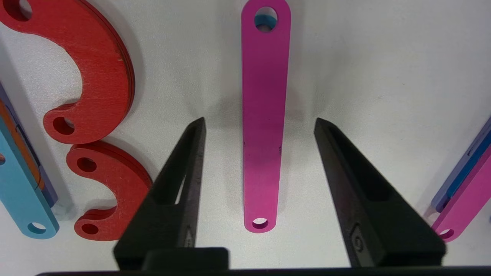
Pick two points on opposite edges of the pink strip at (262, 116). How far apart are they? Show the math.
Real size ~ 1.9 cm
Edge pixels: (243, 116), (284, 116)
Size in pixels = 284 - 243 = 41 px
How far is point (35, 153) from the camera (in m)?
0.133
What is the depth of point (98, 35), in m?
0.100
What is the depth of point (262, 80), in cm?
10.9
